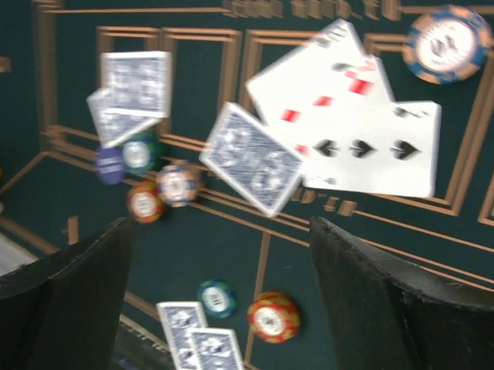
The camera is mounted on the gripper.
the single face-down card seen at (253, 157) end-to-end length: 3.7 in
true distance the orange chip seen at (272, 315) to the single face-down card seen at (253, 157): 5.4 in
